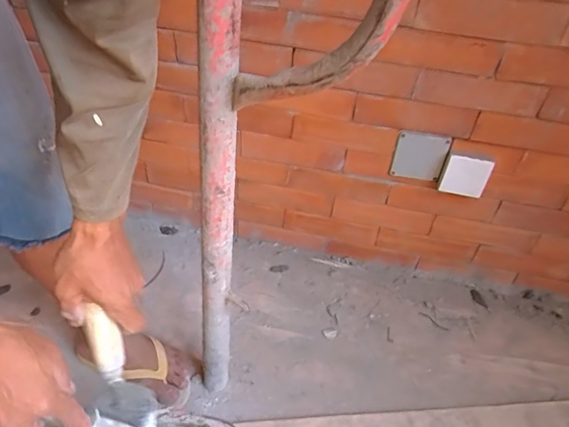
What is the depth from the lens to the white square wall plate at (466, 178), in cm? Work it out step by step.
Edges: (442, 171), (488, 180)
Real span across the line of sight ~ 9.7 cm
Span in the image = sqrt((488 - 442)**2 + (180 - 171)**2) = 47 px
Focal length ~ 420 px
Depth = focal length * real span / span in the image = 420 * 9.7 / 47 = 86.7 cm
